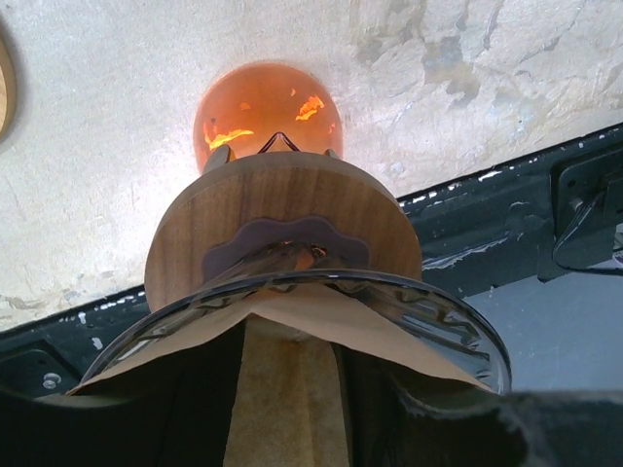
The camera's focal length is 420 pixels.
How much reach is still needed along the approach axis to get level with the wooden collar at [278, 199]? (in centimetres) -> 1.5
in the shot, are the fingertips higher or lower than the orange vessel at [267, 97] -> Lower.
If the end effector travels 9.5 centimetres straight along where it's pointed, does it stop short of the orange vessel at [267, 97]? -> Yep.
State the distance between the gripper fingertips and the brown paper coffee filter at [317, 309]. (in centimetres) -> 5.3
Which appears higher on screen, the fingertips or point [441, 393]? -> The fingertips.
